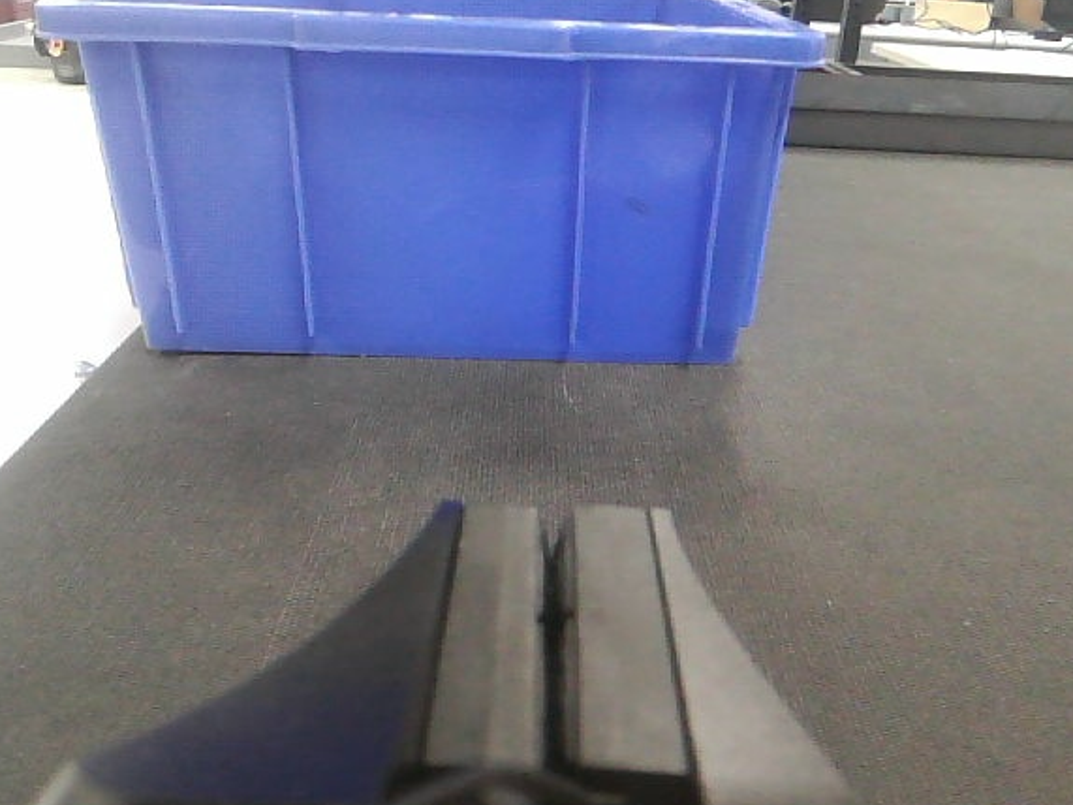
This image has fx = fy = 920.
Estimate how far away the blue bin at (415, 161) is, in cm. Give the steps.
True size ~ 31.8 cm
Edge pixels: (104, 154), (777, 170)
Size in the image = sqrt((777 - 104)**2 + (170 - 154)**2) = 673 px
Depth = focal length * true size / size in the image = 920 * 31.8 / 673 = 43.5 cm
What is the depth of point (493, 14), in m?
0.83
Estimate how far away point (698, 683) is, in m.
0.08
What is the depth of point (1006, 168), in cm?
99.3
